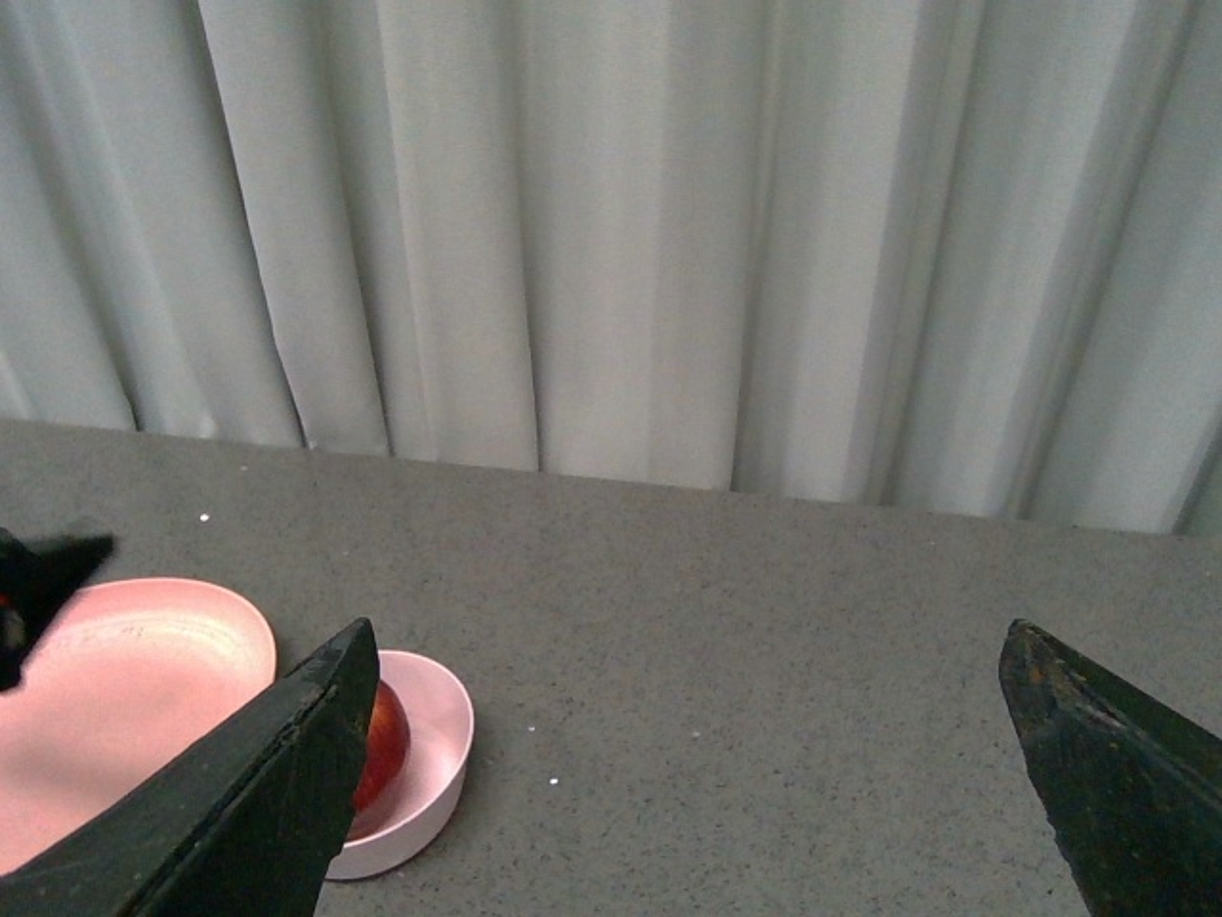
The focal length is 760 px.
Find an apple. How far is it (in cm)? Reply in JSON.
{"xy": [384, 742], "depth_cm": 36.7}
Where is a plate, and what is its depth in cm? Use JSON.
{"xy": [115, 690], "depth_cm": 47.1}
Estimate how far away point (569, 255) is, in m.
0.60
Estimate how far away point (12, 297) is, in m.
0.69
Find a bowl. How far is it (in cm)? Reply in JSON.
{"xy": [436, 734], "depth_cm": 43.1}
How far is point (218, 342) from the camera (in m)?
0.67
